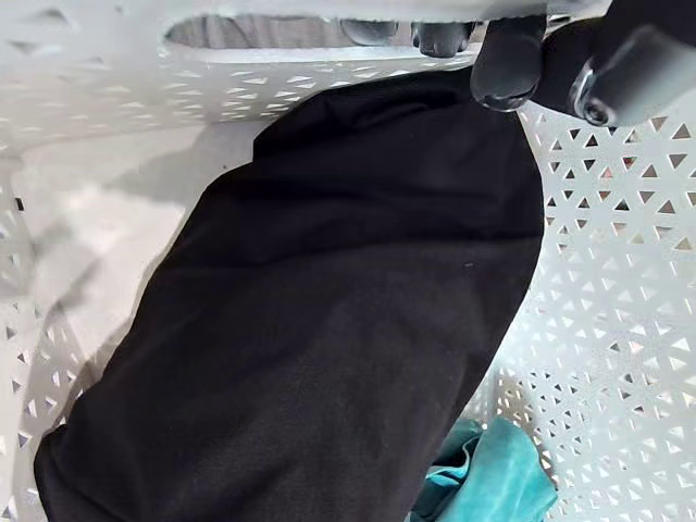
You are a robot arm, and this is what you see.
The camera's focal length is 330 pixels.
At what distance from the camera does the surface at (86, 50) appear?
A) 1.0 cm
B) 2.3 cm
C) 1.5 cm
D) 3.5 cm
D)

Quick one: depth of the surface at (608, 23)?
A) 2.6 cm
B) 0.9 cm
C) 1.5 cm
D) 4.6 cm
A)

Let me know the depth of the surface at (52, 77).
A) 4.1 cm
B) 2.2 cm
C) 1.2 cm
A)

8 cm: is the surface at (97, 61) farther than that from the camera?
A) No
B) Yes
A)

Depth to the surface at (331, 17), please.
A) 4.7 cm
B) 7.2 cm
A)

